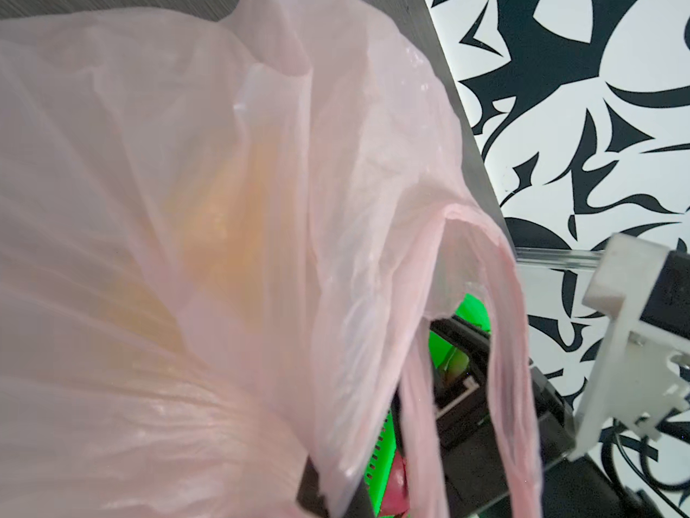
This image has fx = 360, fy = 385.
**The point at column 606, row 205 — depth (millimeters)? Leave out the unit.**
757

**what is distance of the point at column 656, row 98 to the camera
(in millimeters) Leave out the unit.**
543

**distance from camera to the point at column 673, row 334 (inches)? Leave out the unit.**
5.7

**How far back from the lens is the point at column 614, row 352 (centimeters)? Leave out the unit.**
15.6

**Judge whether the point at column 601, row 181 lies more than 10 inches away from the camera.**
yes

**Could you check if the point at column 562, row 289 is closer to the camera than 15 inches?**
no

